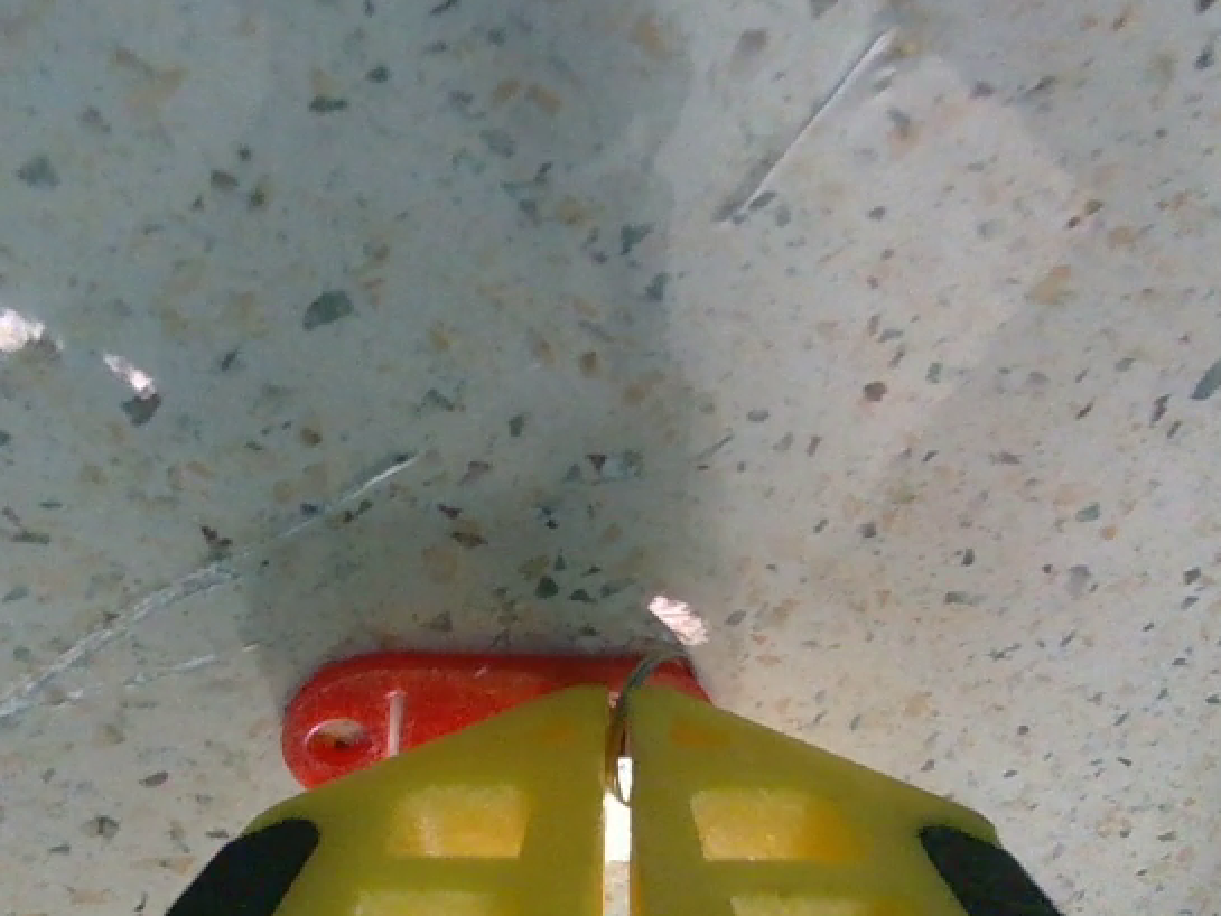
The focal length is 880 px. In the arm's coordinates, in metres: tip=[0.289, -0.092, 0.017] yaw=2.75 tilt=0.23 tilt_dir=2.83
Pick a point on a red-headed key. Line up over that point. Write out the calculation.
Red-headed key: pixel (415, 690)
Spot straight below the gripper: (601, 677)
Gap right in the image ~ -0.021 m
Gap up in the image ~ 0.004 m
Image right, in the arm's axes = (cos(yaw), sin(yaw)) = (cos(2.75), sin(2.75)) = (-0.924, 0.382)
Image up, in the arm's axes = (-sin(yaw), cos(yaw)) = (-0.382, -0.924)
Move = gap right * image right + gap up * image up = -0.021 * (-0.924, 0.382) + 0.004 * (-0.382, -0.924) = (0.018, -0.012) m
New position = tip + move = (0.289, -0.092) + (0.018, -0.012) = (0.307, -0.104) m
Distance to move = sqrt(0.018**2 + (-0.012)**2) = 0.022 m
Already lined up (within 0.02 m)? 0.022 >= 0.02, so no
